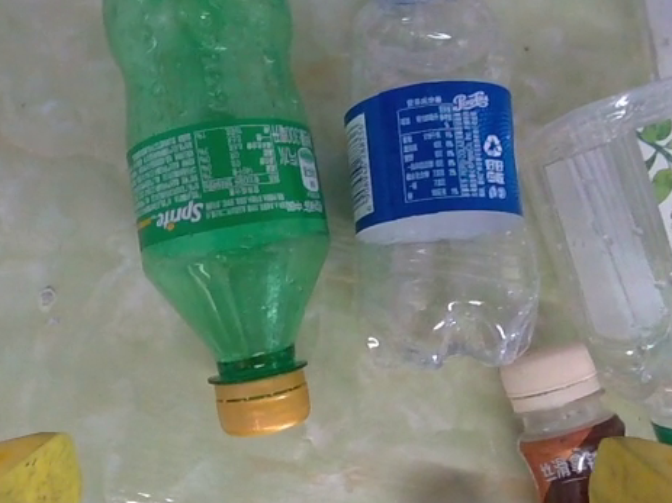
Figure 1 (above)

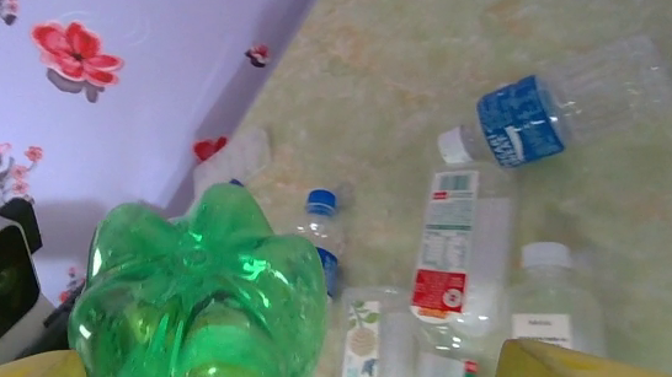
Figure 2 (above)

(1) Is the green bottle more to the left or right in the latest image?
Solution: left
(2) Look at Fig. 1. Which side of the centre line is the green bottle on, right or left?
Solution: left
